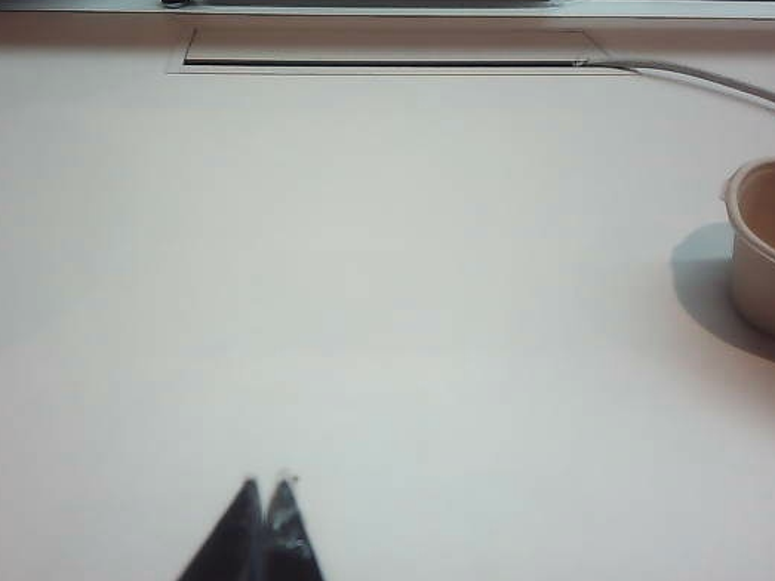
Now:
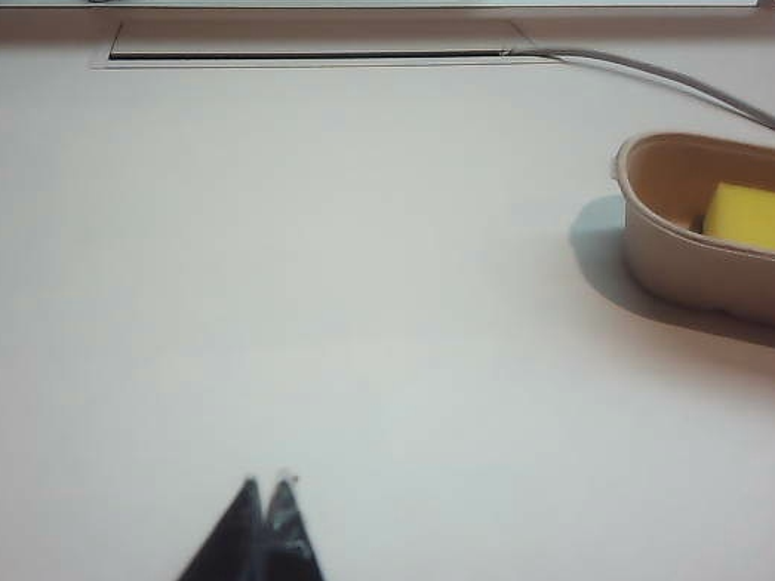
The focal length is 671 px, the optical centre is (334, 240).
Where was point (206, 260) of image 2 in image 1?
[285, 272]
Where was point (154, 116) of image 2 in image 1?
[229, 123]
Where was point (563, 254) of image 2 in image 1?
[656, 280]
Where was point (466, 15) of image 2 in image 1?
[536, 25]
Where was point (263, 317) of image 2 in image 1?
[344, 334]
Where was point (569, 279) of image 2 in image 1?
[664, 307]
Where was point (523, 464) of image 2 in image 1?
[624, 506]
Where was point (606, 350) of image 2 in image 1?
[708, 386]
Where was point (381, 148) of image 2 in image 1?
[458, 162]
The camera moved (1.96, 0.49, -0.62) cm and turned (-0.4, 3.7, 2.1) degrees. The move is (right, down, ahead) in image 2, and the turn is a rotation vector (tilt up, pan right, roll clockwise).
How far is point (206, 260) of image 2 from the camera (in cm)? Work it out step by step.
Same point in image 1: (285, 272)
Lens distortion: small
Without the rotation = (285, 272) rotated by (0.4, -3.7, -2.1) degrees = (242, 270)
Shift in x = 242 - 206 = 36 px
Pixels from centre = 242 - 334 = -92 px
Depth = (focal length × move right - pixels from centre × move ahead) / shift = (671 × 1.96 - (-92) × (-0.62)) / 36 = (1315.16 - 57.04) / 36 = 1258.12 / 36 = 34.9 cm
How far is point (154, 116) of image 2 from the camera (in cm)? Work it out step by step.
Same point in image 1: (229, 123)
Lens distortion: small
Without the rotation = (229, 123) rotated by (0.4, -3.7, -2.1) degrees = (180, 121)
Shift in x = 180 - 154 = 26 px
Pixels from centre = 180 - 334 = -154 px
Depth = (focal length × move right - pixels from centre × move ahead) / shift = (671 × 1.96 - (-154) × (-0.62)) / 26 = (1315.16 - 95.48) / 26 = 1219.68 / 26 = 46.9 cm
